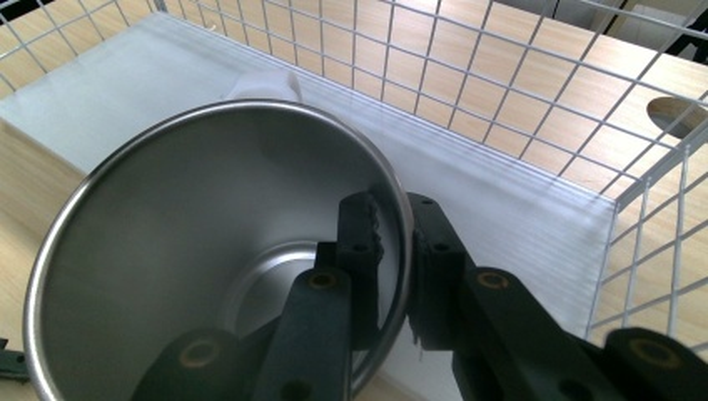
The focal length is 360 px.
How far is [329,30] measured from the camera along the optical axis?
1.082 feet

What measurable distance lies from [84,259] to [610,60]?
15.30 inches

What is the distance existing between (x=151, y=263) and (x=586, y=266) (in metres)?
0.21

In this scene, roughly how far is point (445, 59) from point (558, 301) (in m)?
0.22

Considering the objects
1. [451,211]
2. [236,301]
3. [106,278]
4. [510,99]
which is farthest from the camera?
[510,99]

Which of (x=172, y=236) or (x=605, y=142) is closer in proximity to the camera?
(x=172, y=236)

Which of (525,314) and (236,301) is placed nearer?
(525,314)

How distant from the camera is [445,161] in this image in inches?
9.03

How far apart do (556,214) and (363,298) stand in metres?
0.17

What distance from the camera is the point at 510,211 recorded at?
20.9 cm

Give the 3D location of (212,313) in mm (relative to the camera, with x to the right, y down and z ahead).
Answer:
(-64, 51, 164)

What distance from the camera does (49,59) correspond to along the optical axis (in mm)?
306

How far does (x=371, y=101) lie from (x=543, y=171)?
12.3cm

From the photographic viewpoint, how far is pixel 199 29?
312 millimetres

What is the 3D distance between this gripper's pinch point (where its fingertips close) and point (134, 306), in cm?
8.6

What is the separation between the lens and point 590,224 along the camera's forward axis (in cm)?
20.4

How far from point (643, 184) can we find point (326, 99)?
0.20 metres

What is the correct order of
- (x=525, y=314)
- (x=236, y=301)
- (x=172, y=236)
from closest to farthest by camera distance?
(x=525, y=314), (x=172, y=236), (x=236, y=301)

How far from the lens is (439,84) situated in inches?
11.41

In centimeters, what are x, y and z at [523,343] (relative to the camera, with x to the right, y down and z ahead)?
(2.5, 2.1, 5.4)

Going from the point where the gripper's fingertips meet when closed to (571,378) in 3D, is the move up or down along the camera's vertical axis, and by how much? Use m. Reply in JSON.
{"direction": "down", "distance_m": 0.017}

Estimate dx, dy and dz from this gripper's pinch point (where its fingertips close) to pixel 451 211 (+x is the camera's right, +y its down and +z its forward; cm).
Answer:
(4.8, 0.0, 9.6)

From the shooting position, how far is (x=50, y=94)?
0.26 meters

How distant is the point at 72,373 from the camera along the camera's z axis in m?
0.09

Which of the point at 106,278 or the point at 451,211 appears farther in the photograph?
the point at 451,211

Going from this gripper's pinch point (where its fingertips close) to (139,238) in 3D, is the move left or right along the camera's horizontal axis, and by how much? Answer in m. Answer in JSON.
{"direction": "left", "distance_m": 0.084}

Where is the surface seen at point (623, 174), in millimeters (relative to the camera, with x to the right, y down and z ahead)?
(150, -14, 200)
